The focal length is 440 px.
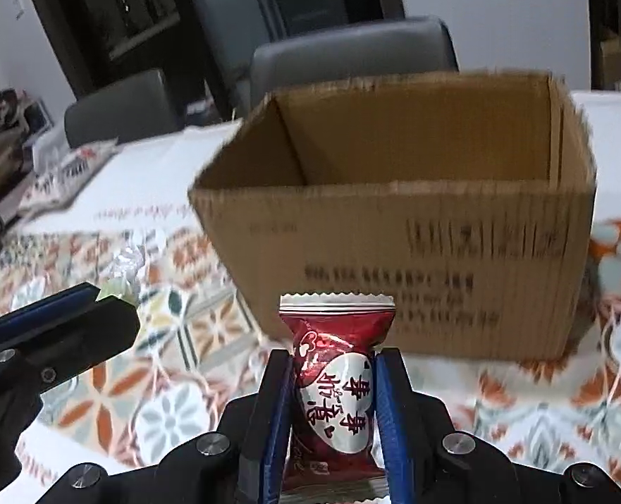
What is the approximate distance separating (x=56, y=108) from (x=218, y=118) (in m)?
0.940

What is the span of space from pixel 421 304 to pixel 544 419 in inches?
4.53

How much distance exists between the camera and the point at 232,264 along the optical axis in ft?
0.963

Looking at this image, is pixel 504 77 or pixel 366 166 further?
pixel 366 166

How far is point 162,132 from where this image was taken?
933 millimetres

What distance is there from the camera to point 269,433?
0.284 feet

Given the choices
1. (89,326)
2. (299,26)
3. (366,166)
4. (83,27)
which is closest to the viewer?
(89,326)

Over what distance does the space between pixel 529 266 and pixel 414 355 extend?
0.128m

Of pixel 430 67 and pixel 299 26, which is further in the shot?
pixel 299 26

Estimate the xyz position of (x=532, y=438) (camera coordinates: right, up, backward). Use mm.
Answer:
(139, -119, -231)

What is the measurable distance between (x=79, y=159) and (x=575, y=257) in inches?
34.13

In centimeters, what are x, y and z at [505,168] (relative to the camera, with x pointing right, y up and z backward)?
(15.7, 6.8, -32.3)

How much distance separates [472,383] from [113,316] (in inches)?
9.45

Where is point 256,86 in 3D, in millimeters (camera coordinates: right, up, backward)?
(-102, 304, -756)

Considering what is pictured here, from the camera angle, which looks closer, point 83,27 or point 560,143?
point 560,143

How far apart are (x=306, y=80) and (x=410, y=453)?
724 millimetres

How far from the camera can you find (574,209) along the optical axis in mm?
172

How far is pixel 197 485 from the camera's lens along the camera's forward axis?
6.9 centimetres

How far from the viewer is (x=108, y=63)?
1913 mm

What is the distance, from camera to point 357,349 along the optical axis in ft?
0.387

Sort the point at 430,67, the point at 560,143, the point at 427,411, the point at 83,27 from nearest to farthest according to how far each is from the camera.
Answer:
the point at 427,411 < the point at 560,143 < the point at 430,67 < the point at 83,27

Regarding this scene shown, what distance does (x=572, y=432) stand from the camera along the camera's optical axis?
0.222 metres

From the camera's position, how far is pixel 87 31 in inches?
69.02
